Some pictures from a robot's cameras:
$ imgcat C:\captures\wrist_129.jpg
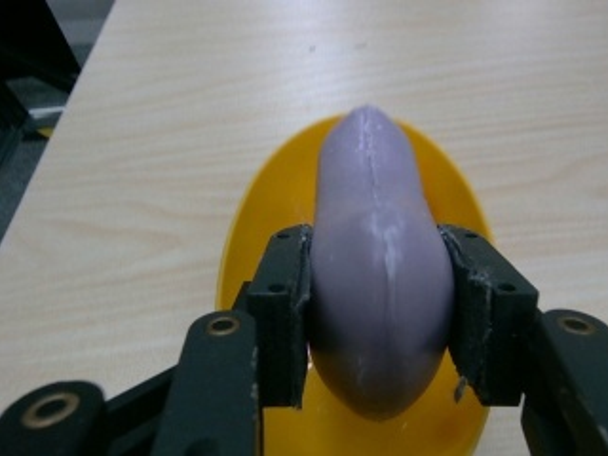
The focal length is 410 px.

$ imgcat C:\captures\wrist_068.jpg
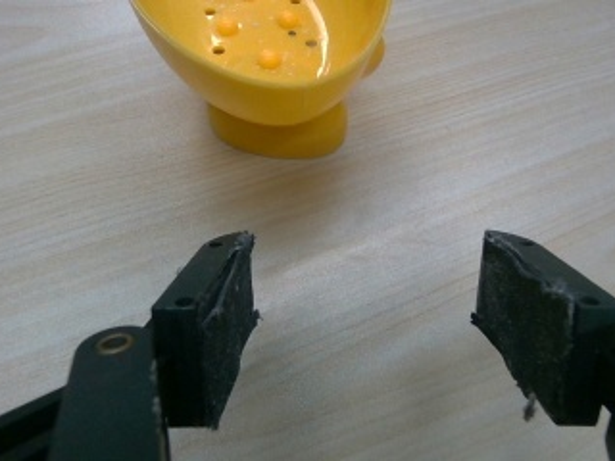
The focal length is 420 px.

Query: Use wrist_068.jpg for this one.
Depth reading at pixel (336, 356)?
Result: about 0.145 metres
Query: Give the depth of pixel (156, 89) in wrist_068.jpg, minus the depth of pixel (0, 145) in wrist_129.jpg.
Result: -1.248 metres
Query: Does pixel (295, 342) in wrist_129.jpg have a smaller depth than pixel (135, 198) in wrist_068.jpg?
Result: yes
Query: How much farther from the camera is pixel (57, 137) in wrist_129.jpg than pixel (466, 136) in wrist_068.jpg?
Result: 0.067 metres
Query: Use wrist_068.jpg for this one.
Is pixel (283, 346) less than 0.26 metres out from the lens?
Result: yes
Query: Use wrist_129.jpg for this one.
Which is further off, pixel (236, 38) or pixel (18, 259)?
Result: pixel (236, 38)
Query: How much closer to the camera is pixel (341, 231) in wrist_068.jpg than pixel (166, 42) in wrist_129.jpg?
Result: 0.149 metres
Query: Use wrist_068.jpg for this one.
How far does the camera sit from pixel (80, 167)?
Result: about 0.175 metres
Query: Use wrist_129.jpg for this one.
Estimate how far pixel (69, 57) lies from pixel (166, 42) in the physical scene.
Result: about 1.466 metres
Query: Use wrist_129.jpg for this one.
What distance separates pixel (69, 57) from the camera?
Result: about 1.510 metres
